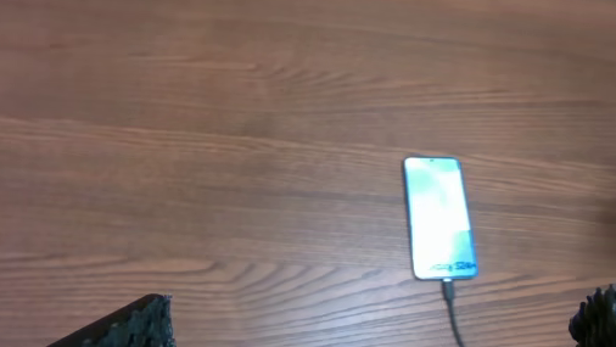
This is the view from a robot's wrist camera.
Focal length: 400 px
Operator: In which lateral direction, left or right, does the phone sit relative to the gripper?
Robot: right
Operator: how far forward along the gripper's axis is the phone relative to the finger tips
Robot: 34.5cm
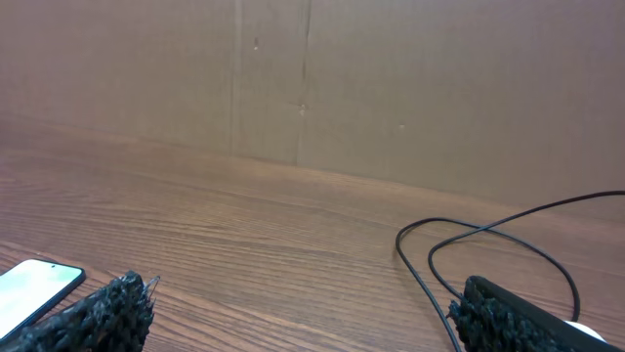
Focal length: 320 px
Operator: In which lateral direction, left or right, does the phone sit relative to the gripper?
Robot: left
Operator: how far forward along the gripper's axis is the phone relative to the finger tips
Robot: 17.0cm
